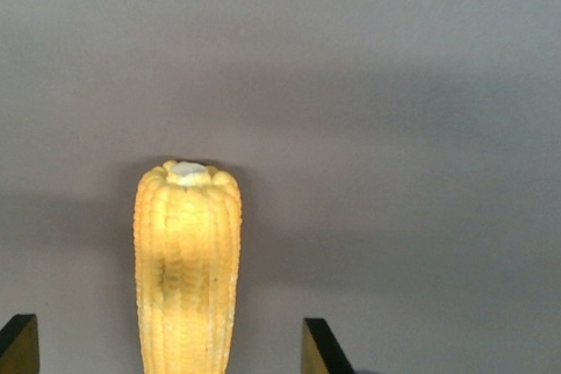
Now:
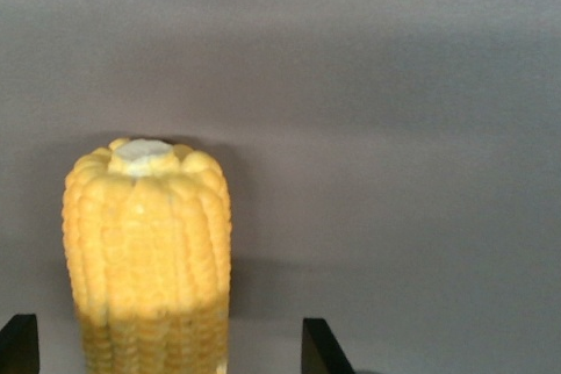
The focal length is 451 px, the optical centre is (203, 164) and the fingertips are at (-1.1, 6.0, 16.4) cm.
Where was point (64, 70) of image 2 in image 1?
[130, 103]
